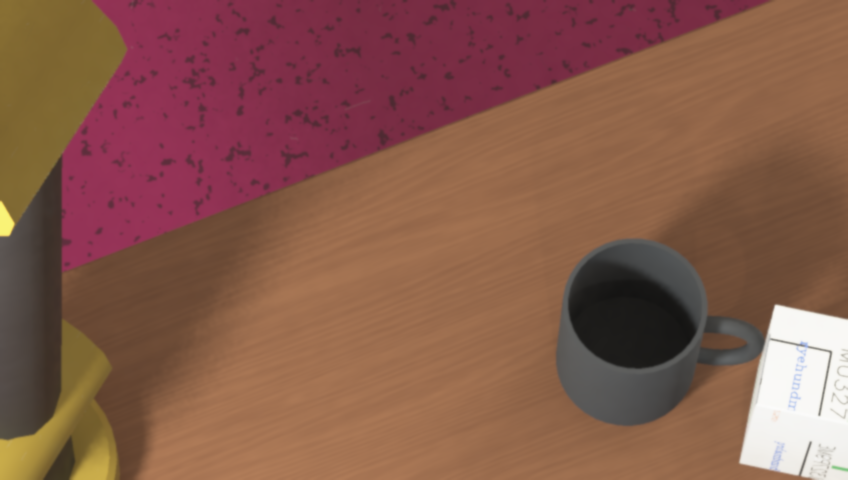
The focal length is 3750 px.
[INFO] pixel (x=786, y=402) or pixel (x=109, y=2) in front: Pixel (x=786, y=402)
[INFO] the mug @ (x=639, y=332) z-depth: 2.23 meters
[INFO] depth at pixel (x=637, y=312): 2.23 meters
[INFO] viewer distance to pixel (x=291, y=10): 3.21 meters
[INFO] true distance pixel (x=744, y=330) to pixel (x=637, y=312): 0.10 meters
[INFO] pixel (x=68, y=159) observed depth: 3.16 meters
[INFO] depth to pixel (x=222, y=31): 3.20 meters
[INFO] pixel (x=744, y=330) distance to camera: 2.15 meters
